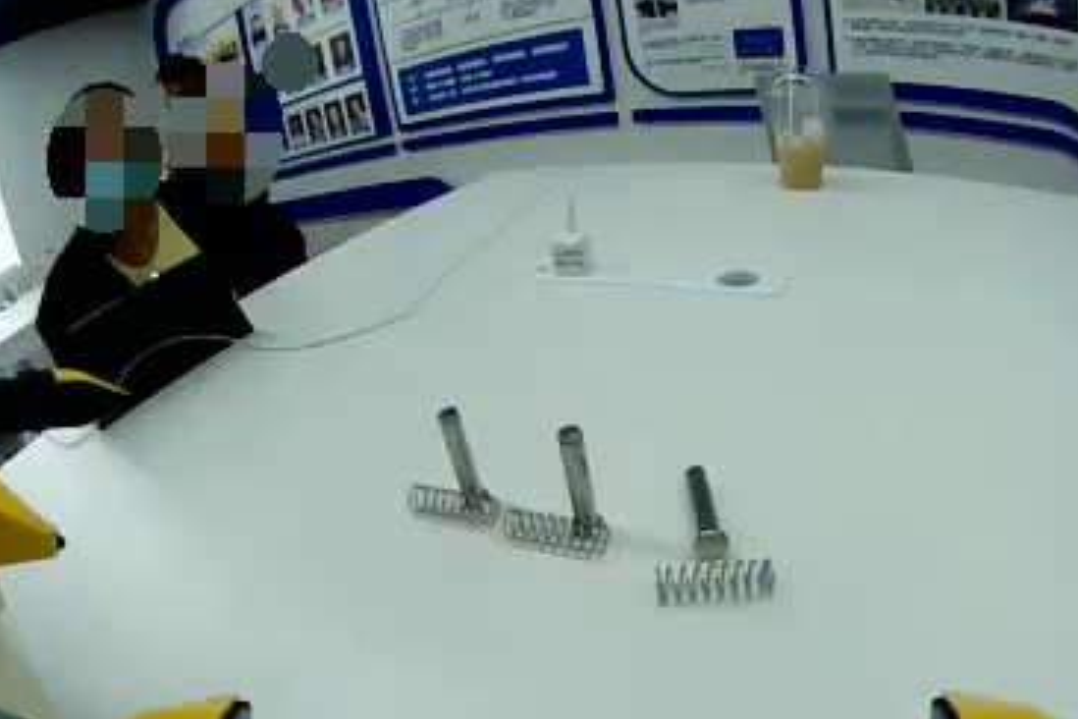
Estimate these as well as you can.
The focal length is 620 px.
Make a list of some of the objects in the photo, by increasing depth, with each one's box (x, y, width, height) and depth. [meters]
1. metal spring: [657, 560, 118, 47]; 0.258 m
2. metal spring: [504, 507, 106, 50]; 0.307 m
3. metal spring: [406, 483, 95, 44]; 0.339 m
4. small white bottle: [551, 194, 41, 83]; 0.600 m
5. plastic cup with drink: [769, 71, 62, 121]; 0.793 m
6. gray mesh chair: [754, 74, 159, 97]; 1.535 m

